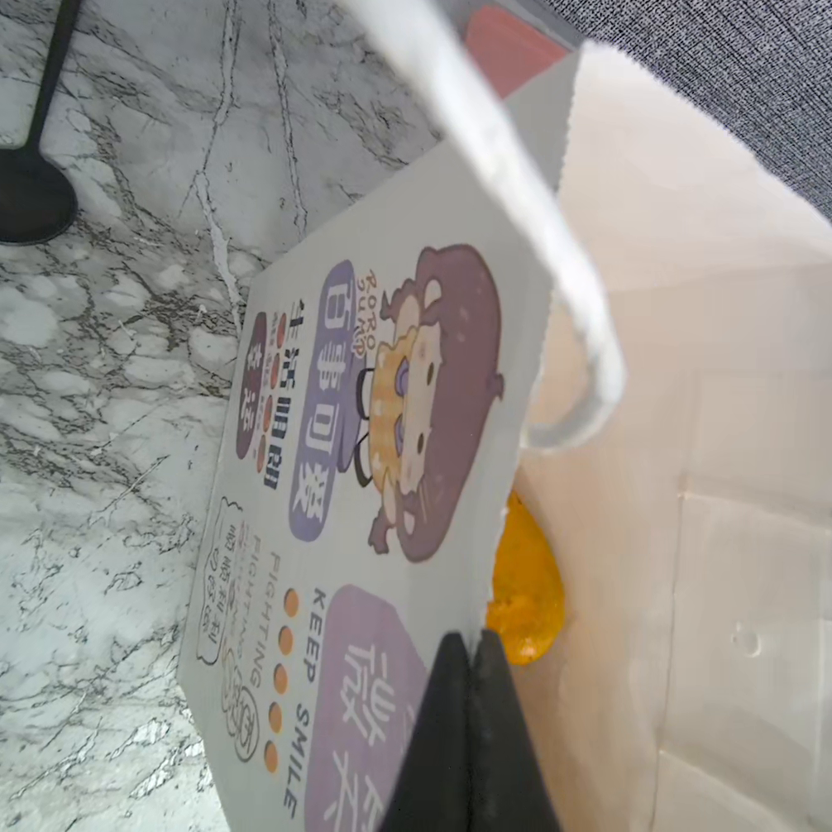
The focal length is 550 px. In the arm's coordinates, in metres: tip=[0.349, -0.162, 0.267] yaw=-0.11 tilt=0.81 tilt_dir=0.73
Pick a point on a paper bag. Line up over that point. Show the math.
Paper bag: pixel (408, 351)
Going straight down, the gripper lands at: (362, 607)
Offset right in the image ≈ 0.011 m
Offset up in the image ≈ 0.055 m
Image right, in the arm's axes = (cos(yaw), sin(yaw)) = (cos(-0.11), sin(-0.11)) = (0.994, -0.110)
Image up, in the arm's axes = (-sin(yaw), cos(yaw)) = (0.110, 0.994)
Move = offset right × image right + offset up × image up = 0.011 × (0.994, -0.110) + 0.055 × (0.110, 0.994) = (0.017, 0.053) m
Goal = tip + move = (0.349, -0.162) + (0.017, 0.053) = (0.366, -0.109) m
Distance to move = √(0.017² + 0.053²) = 0.056 m
Already lined up (within 0.02 m)? 0.056 ≥ 0.02, so no
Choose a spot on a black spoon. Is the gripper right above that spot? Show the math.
Black spoon: pixel (6, 193)
Going straight down, the gripper lands at: (362, 607)
Offset right in the image ≈ -0.084 m
Offset up in the image ≈ 0.136 m
Image right, in the arm's axes = (cos(yaw), sin(yaw)) = (cos(-0.11), sin(-0.11)) = (0.994, -0.110)
Image up, in the arm's axes = (-sin(yaw), cos(yaw)) = (0.110, 0.994)
Move = offset right × image right + offset up × image up = -0.084 × (0.994, -0.110) + 0.136 × (0.110, 0.994) = (-0.069, 0.144) m
Goal = tip + move = (0.349, -0.162) + (-0.069, 0.144) = (0.280, -0.018) m
Distance to move = √((-0.069)² + 0.144²) = 0.160 m
Lined up (within 0.02 m)? 0.160 ≥ 0.02, so no
